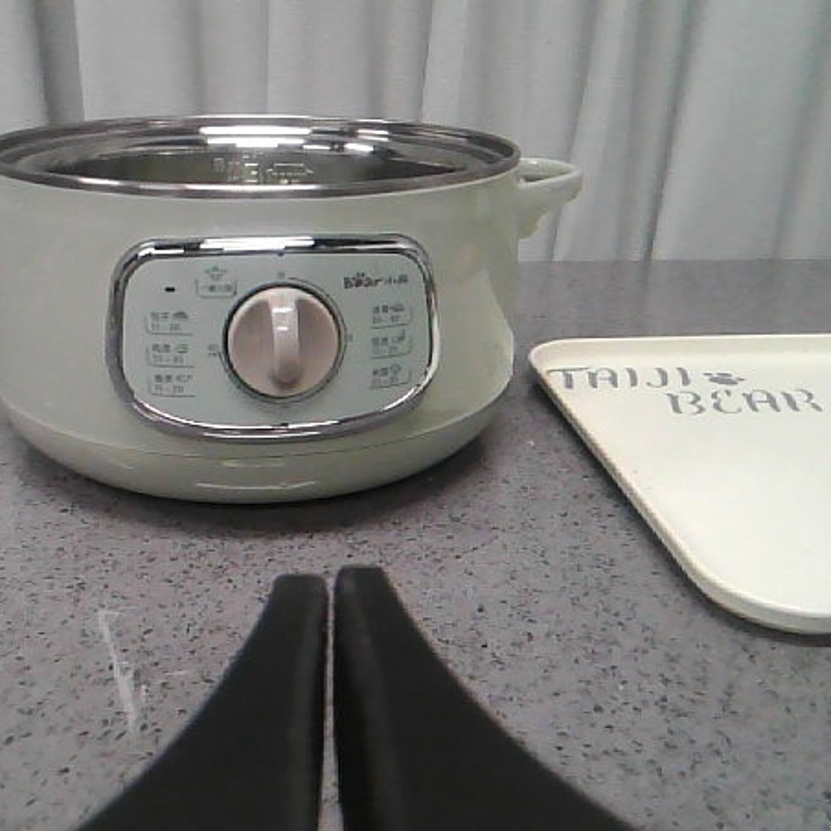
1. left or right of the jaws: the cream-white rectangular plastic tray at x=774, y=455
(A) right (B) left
A
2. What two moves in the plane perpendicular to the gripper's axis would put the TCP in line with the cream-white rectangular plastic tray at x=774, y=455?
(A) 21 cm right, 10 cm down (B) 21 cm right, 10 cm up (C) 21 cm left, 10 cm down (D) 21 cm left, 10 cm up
A
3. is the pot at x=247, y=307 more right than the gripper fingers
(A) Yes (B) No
B
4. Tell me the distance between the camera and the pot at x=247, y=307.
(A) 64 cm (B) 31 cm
B
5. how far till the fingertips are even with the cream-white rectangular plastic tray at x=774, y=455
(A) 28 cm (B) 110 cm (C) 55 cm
A
